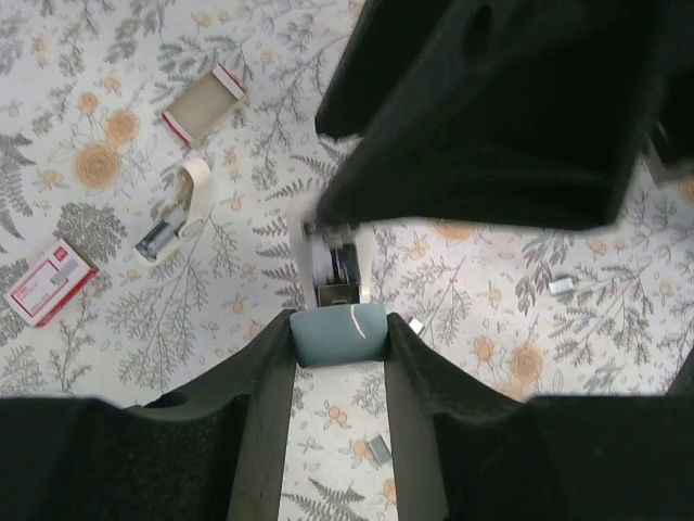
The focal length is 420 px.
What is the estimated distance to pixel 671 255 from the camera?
1.194ft

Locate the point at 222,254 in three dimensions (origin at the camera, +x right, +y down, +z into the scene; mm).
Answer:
(-109, -10, 362)

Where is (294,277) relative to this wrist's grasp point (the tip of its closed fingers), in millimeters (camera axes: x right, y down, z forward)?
(-43, -9, 212)

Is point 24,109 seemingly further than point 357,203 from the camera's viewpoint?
Yes

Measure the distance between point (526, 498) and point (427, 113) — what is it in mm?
65

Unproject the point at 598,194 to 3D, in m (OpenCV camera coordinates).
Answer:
(0.058, -0.017, 0.097)

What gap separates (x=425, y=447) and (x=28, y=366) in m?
0.409

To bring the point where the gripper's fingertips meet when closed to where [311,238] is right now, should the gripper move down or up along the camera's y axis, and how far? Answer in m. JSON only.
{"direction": "up", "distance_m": 0.028}

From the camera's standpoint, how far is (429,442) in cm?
6.6

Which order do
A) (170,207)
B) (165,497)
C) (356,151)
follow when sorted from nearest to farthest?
(165,497) → (356,151) → (170,207)

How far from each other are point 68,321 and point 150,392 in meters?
0.093

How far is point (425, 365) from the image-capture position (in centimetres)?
9.6

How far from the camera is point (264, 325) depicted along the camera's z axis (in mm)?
359

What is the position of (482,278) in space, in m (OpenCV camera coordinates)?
(0.114, 0.010, 0.362)

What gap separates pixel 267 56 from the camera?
14.69 inches

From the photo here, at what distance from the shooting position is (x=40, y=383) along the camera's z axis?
355mm

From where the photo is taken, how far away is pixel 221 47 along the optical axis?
37.3 cm

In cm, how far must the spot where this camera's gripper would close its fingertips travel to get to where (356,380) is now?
22.1

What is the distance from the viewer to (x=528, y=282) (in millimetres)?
362

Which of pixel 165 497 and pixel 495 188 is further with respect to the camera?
pixel 495 188

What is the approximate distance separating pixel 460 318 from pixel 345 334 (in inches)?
10.27

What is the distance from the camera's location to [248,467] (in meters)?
0.076

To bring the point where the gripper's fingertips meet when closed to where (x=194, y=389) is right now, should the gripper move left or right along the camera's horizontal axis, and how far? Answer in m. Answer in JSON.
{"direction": "left", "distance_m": 0.026}

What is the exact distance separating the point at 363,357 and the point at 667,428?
90 millimetres

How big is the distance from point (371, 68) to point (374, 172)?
0.138 feet

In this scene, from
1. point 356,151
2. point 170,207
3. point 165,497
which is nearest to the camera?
point 165,497

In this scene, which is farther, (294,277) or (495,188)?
(294,277)
